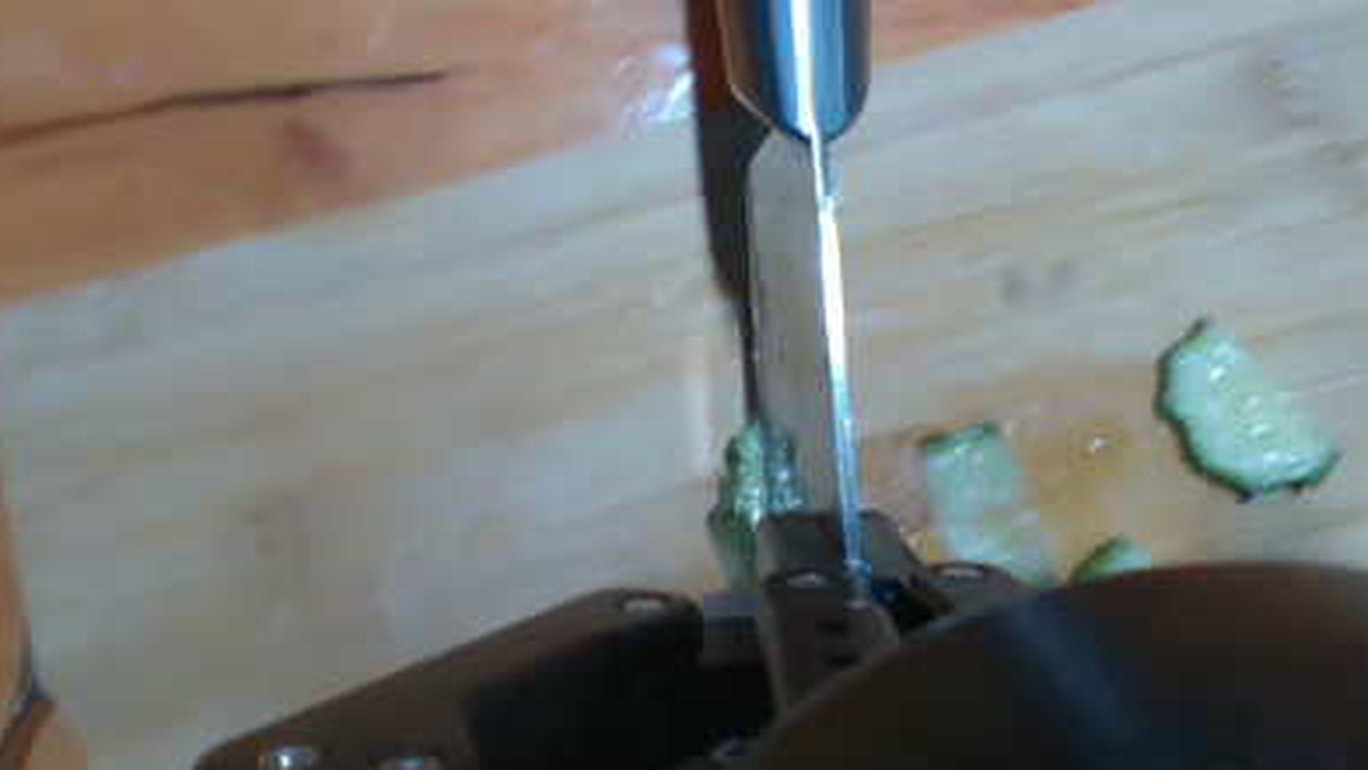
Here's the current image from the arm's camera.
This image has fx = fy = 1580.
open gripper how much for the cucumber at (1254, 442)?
2.5 cm

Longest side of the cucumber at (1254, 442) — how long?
3.7 cm

